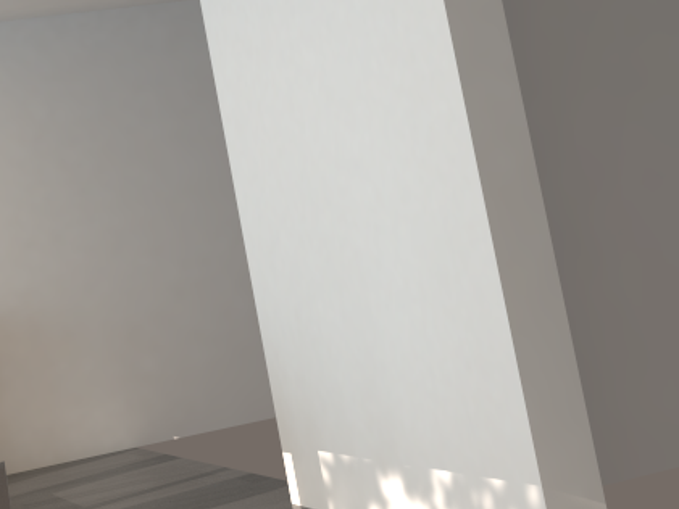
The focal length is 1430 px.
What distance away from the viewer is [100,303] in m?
10.1

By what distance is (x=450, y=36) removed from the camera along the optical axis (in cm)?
483

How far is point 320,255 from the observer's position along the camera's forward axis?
6.10 m

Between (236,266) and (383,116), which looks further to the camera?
(236,266)

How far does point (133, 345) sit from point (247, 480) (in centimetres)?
265

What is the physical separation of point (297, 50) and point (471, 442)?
179 cm

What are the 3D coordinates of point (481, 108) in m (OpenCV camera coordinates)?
(0.47, -0.49, 4.85)

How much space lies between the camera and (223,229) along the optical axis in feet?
34.6

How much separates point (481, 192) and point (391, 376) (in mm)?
1121

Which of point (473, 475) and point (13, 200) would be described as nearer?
point (473, 475)

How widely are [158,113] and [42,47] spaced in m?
0.98

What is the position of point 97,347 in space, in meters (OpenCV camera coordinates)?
(-1.71, 0.66, 10.09)

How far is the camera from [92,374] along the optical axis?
10.1 m

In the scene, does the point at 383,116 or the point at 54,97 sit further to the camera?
the point at 54,97

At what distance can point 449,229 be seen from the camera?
5079mm

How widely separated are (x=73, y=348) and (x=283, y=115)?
14.2 feet

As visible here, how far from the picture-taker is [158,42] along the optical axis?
411 inches

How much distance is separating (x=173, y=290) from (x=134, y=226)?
1.79 ft

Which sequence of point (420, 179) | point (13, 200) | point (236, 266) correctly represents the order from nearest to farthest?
point (420, 179)
point (13, 200)
point (236, 266)

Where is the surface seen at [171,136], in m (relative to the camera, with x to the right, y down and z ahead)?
(-1.22, -0.86, 10.42)

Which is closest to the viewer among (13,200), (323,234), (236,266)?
(323,234)

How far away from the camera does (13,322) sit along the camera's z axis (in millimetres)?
9857

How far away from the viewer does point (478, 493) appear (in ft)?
17.2
